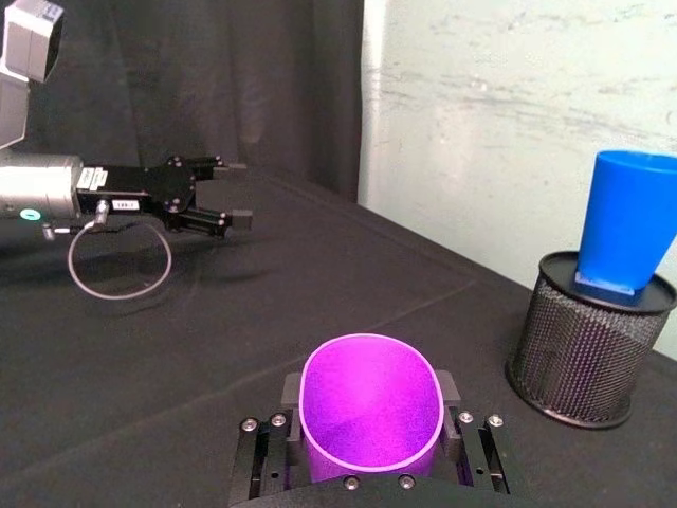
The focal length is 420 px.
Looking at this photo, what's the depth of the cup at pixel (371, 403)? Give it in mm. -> 172mm
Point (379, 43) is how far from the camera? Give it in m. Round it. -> 0.97m
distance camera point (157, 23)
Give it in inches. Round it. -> 28in
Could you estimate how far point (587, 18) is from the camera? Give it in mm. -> 591mm
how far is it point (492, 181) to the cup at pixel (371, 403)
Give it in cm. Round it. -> 71cm
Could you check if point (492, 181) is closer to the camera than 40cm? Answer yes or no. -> No
